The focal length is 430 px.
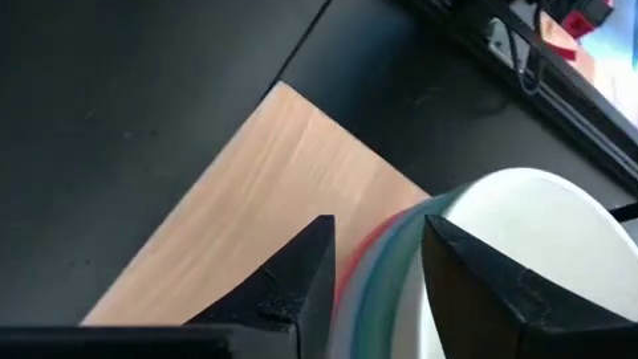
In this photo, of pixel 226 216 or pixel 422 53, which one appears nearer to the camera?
pixel 226 216

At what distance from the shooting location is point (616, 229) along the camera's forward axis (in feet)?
0.606

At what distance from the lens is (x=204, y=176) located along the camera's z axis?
0.801 feet

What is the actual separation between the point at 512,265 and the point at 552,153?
1.488 ft

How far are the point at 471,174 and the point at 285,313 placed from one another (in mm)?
366

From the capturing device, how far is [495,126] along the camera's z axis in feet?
1.439

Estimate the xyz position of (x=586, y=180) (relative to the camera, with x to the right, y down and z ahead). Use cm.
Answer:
(30.6, 0.2, 47.4)

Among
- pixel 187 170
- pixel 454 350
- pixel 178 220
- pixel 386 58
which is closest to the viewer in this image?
pixel 454 350

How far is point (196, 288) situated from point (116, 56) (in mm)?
169

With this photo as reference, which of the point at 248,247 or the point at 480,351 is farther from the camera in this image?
the point at 248,247

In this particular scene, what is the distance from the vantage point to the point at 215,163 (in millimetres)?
249

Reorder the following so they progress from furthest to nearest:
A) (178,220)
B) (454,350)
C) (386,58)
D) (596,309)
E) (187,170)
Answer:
(386,58) → (187,170) → (178,220) → (454,350) → (596,309)

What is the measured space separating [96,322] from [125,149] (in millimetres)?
112

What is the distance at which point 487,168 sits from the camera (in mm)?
409

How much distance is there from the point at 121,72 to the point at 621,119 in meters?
0.554

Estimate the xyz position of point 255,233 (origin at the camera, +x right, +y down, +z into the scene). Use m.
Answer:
(-0.035, 0.030, 0.246)

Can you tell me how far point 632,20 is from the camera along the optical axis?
270.3 centimetres

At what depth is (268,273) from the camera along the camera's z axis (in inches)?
2.98

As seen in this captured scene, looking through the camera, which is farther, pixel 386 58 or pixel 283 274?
pixel 386 58

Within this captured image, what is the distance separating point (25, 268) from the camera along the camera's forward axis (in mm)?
230

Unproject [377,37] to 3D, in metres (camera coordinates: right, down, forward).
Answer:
(0.056, -0.136, 0.409)

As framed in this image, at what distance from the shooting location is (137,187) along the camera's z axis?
26.7cm

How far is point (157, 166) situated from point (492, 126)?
12.84 inches
